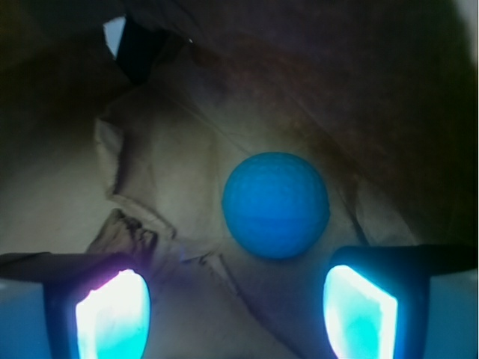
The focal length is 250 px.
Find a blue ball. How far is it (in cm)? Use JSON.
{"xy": [275, 194], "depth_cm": 8.5}
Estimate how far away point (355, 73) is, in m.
0.069
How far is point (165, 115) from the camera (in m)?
0.113
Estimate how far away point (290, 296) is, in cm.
10.4
